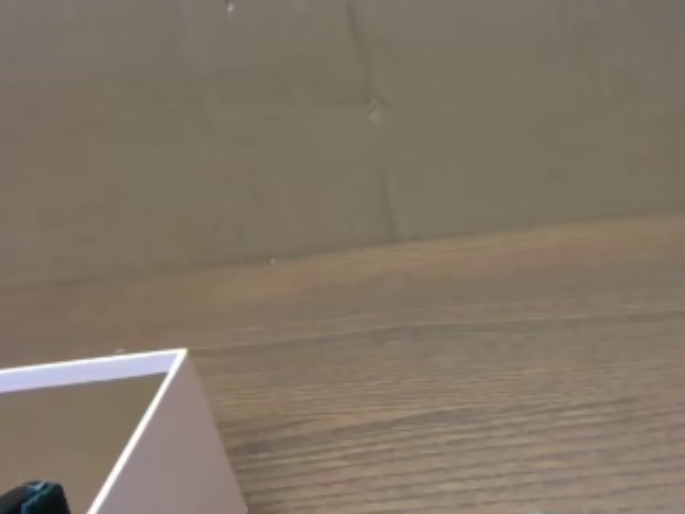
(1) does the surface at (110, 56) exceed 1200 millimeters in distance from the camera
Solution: No
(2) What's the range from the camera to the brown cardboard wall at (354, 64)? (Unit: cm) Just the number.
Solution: 57.9
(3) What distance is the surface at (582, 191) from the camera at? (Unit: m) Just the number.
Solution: 0.590
